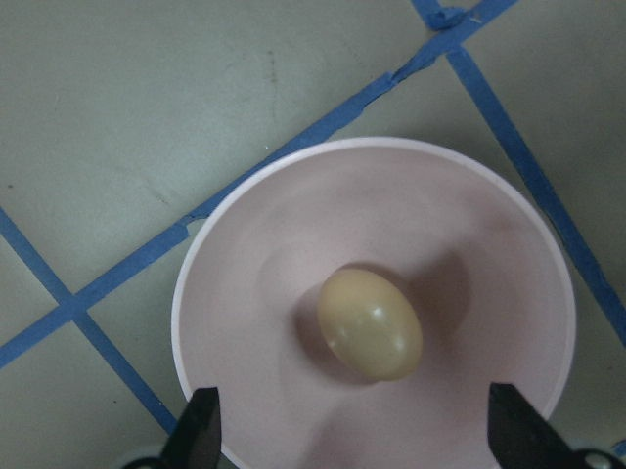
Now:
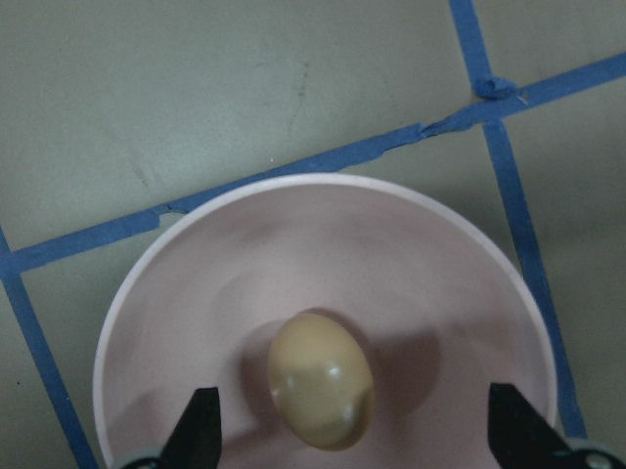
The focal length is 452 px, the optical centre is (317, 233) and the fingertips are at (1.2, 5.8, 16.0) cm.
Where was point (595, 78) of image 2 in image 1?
out of view
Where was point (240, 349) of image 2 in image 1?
[291, 318]
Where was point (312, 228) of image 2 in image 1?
[319, 196]
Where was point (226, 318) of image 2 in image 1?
[271, 295]
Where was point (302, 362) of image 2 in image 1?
[347, 312]
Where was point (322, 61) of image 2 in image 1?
[283, 44]
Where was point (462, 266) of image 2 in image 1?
[457, 189]
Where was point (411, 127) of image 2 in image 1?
[381, 78]
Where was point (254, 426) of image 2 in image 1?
[323, 378]
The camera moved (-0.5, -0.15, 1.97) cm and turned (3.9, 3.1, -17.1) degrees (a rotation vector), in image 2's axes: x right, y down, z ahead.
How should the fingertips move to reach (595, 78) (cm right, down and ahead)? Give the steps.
Match in image 1: out of view, so can't triangulate
Depth ≈ 19.5 cm
Right of the camera = (x - centre x) × depth / focal length = (595 - 317) × 19.5 / 452 = 12.0 cm
Down from the camera = (y - centre y) × depth / focal length = (78 - 233) × 19.5 / 452 = -6.7 cm
From the fingertips = (right, down, depth) - fingertips = (12.0, -6.7, 19.5) - (1.2, 5.8, 16.0) = (10.8, -12.5, 3.5) cm
Between the fingers? no
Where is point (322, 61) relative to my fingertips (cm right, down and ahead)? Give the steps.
Match in image 1: (283, 44)
Lens distortion: small
Corrected for the turn = (283, 44) rotated by (-3.9, -3.1, 17.1) degrees = (311, 73)
Shift in y = 73 - 61 = 12 px
Pixels from centre = 73 - 233 = -160 px
Depth = (focal length × move down - pixels from centre × move ahead) / shift = (452 × (-0.15) - (-160) × 1.97) / 12 = (-67.8 - (-315.2)) / 12 = 247.4 / 12 = 20.6 cm
Right of the camera = (x - centre x) × depth / focal length = (322 - 317) × 20.6 / 452 = 0.2 cm
Down from the camera = (y - centre y) × depth / focal length = (61 - 233) × 20.6 / 452 = -7.8 cm
From the fingertips = (right, down, depth) - fingertips = (0.2, -7.8, 20.6) - (1.2, 5.8, 16.0) = (-1.0, -13.6, 4.6) cm
Between the fingers? no
